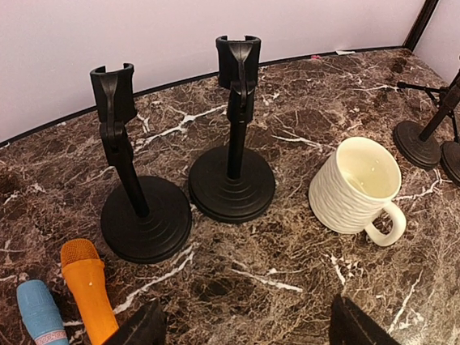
(1) To hold on to the white mug at (342, 183) with a single half-width crop, which side should I cut away, right or left? Format: JSON
Solution: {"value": "left"}
(2) If this photo were mirrored left to right, would the orange microphone at (83, 266) end up on the right half? Format: JSON
Solution: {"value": "yes"}
(3) Shifting the orange microphone at (83, 266) which way, right or left in the camera view, would widen the horizontal gap between it and the white mug at (342, 183)? Format: JSON
Solution: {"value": "left"}
